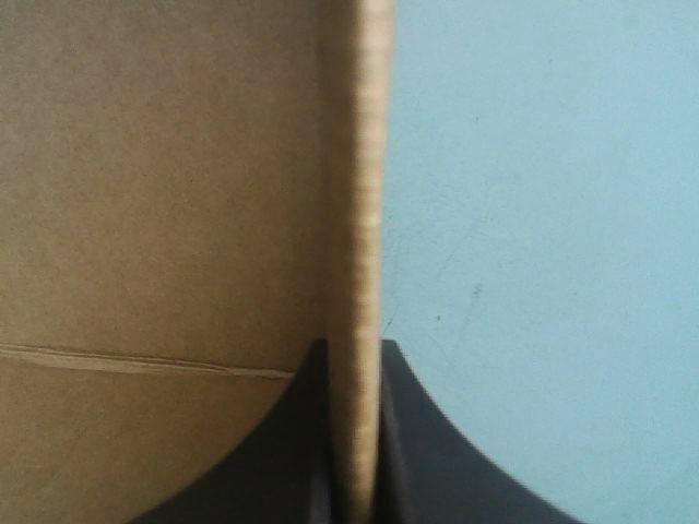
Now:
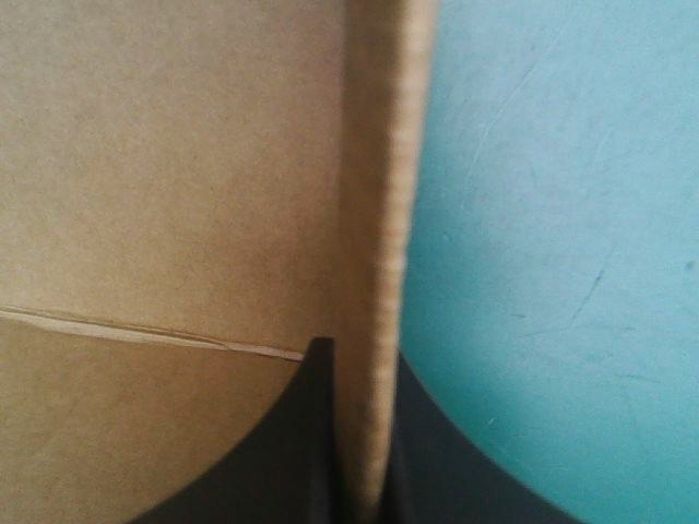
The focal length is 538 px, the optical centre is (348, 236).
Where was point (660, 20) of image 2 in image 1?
[436, 188]
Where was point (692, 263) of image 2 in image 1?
[455, 318]
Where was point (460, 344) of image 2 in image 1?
hidden
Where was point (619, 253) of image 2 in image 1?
[415, 309]
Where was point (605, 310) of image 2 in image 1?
[407, 343]
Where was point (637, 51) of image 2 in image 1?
[425, 202]
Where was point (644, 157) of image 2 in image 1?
[429, 257]
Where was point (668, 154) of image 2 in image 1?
[441, 256]
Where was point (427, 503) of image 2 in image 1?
on the gripper
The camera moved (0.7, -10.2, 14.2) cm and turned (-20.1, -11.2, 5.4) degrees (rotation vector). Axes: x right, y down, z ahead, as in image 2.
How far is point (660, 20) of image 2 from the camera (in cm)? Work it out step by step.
In image 1: (436, 188)
Lens distortion: small
Corrected for the turn = (436, 188) rotated by (20.1, 11.2, -5.4) degrees = (550, -42)
Parallax in x = 550 - 660 = -110 px
Pixels from centre = 550 - 348 = 202 px
Depth = (focal length * move right - pixels from centre * move ahead) / parallax = (538 * 0.7 - 202 * 14.2) / (-110) = (376.6 - 2868.4) / (-110) = -2491.8 / (-110) = 22.7 cm
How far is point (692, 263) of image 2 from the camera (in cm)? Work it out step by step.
In image 1: (455, 318)
Lens distortion: small
Corrected for the turn = (455, 318) rotated by (20.1, 11.2, -5.4) degrees = (572, 109)
Parallax in y = 109 - 263 = -154 px
Pixels from centre = 109 - 236 = -127 px
Depth = (focal length * move down - pixels from centre * move ahead) / parallax = (538 * (-10.2) - (-127) * 14.2) / (-154) = (-5487.6 - (-1803.4)) / (-154) = -3684.2 / (-154) = 23.9 cm
